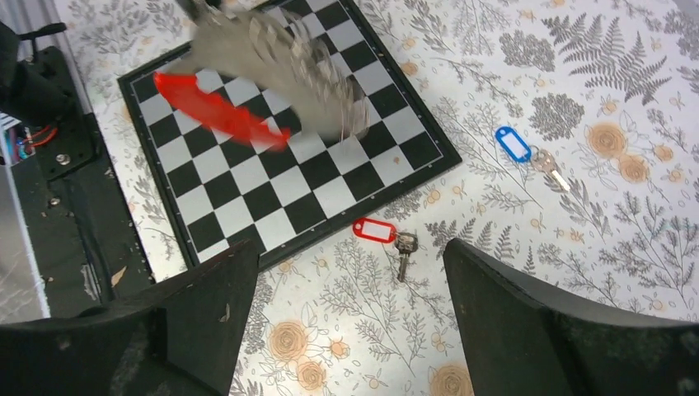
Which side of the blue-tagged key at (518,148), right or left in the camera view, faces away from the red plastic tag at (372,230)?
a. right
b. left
a.
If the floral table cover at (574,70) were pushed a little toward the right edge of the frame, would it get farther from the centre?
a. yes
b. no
a.
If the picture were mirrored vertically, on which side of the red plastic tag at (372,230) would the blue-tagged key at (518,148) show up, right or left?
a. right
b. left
a.
